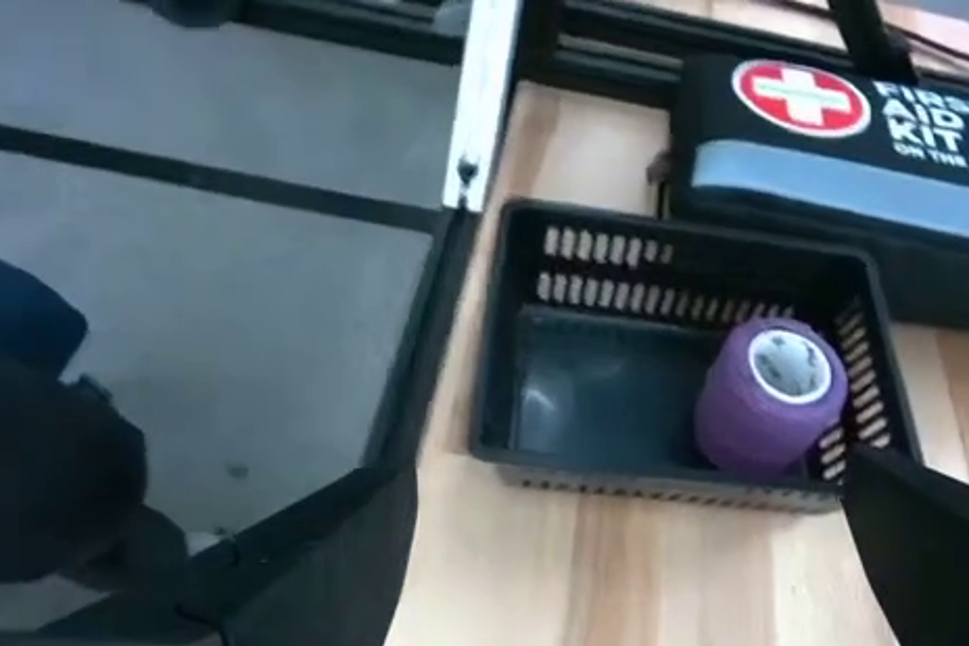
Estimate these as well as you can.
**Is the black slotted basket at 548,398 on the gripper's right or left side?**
Left

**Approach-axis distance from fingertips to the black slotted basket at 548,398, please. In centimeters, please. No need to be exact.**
16 centimetres

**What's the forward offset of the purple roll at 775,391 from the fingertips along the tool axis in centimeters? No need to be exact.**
12 centimetres

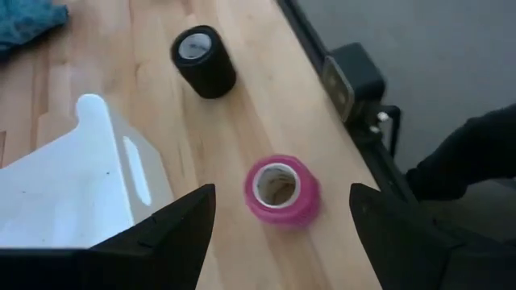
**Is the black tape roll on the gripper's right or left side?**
Left

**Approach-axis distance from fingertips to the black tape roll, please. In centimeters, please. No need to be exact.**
14 centimetres

